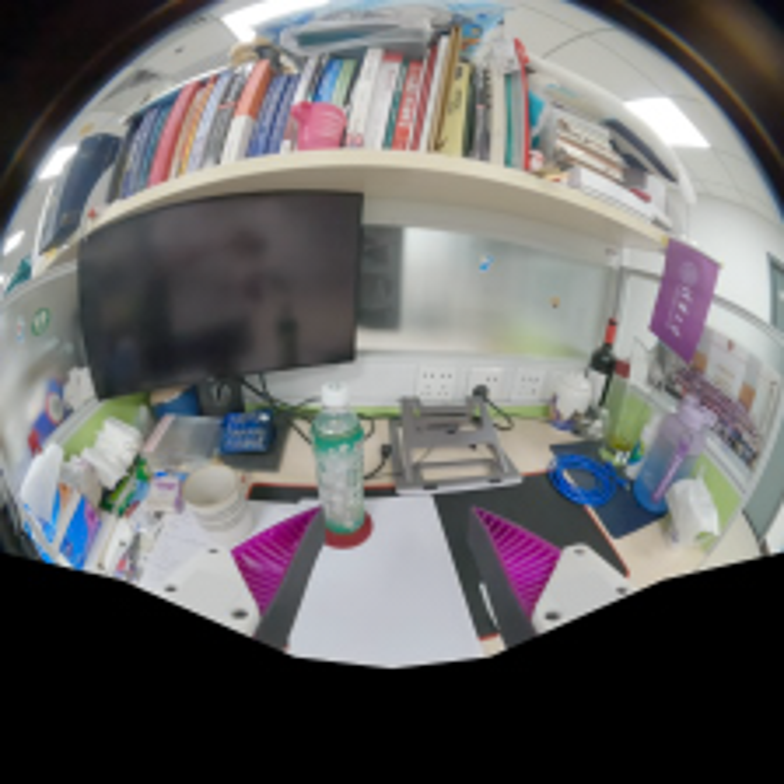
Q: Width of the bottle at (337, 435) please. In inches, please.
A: 2.0 inches
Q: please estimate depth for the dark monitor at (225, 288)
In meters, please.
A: 0.430 meters
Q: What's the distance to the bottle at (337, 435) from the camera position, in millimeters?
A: 318 millimeters
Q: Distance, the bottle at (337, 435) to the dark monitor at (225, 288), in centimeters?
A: 32.5 centimeters
